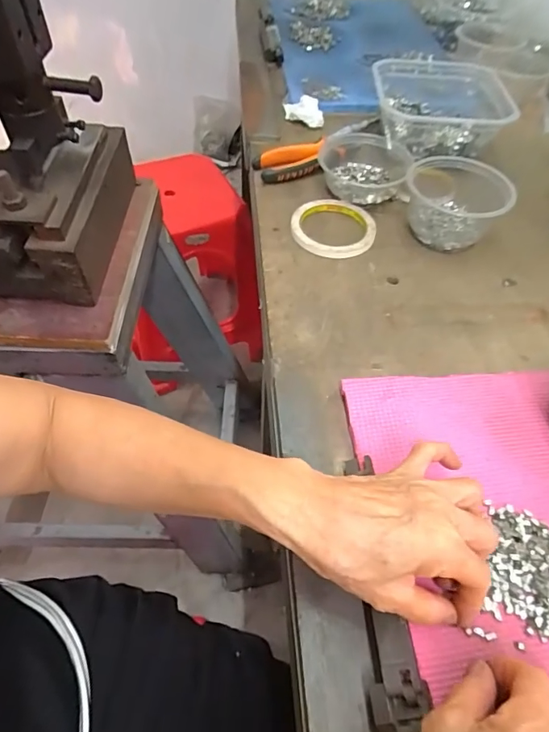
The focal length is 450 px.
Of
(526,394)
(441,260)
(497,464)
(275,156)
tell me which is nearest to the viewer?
(497,464)

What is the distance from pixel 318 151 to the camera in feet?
1.90

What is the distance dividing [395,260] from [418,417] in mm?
209

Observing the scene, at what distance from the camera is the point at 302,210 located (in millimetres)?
536

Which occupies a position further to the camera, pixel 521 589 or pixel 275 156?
pixel 275 156

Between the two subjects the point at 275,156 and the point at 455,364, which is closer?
the point at 455,364

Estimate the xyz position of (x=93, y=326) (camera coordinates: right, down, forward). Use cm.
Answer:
(-19.4, -4.3, 48.6)

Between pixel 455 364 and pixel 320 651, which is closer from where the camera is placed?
pixel 320 651

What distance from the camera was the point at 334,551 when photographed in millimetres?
246

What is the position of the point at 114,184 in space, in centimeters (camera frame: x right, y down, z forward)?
(-19.9, -22.6, 56.3)

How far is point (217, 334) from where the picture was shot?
88.7 centimetres

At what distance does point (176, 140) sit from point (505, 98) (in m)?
1.20

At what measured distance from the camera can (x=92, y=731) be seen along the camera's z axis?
0.37m

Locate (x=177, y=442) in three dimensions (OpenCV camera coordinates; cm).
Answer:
(-6.5, 5.1, 30.2)

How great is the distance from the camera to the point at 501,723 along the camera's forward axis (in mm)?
203

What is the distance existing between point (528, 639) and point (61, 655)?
0.35 metres

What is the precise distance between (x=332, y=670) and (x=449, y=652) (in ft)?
0.24

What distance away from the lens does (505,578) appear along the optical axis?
0.977 feet

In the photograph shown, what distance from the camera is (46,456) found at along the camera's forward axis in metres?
0.31

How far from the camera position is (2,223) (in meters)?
0.43

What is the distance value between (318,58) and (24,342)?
0.70m

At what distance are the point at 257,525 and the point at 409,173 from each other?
0.43 meters

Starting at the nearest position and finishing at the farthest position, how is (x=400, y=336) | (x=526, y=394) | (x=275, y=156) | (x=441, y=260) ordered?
(x=526, y=394) < (x=400, y=336) < (x=441, y=260) < (x=275, y=156)
